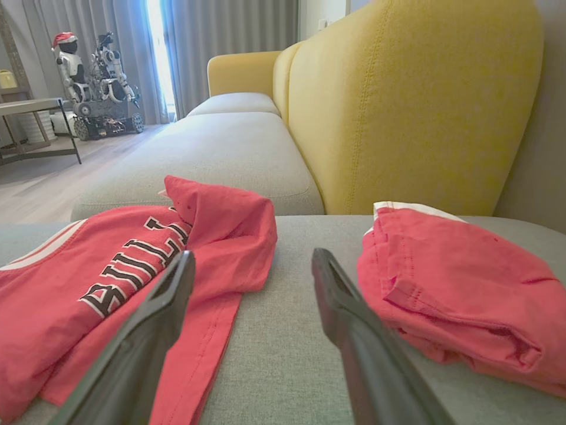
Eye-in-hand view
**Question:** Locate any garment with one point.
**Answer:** [66, 296]

